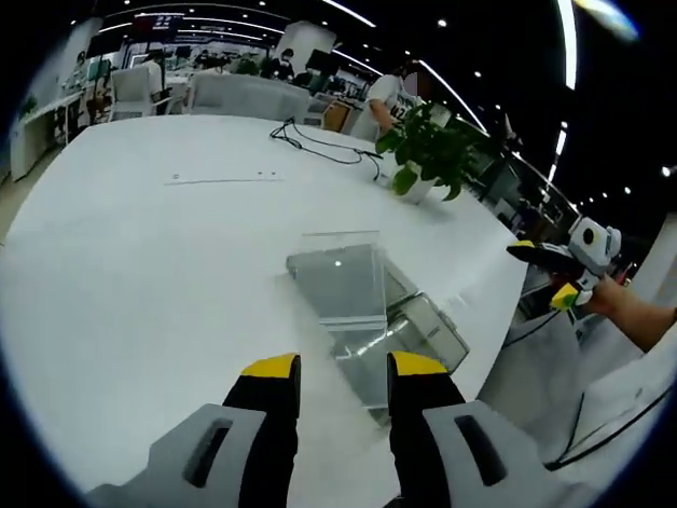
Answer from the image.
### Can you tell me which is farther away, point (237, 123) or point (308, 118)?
That would be point (308, 118).

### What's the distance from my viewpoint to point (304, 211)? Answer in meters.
Roughly 0.434 m from the viewpoint.

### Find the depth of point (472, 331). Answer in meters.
Its depth is about 0.368 m.

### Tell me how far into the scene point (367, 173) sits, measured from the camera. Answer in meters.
I'd say 0.773 m.

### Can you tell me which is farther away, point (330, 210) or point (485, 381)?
Point (330, 210) is the more distant one.

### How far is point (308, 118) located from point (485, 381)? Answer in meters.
Best guess: 2.958 m.

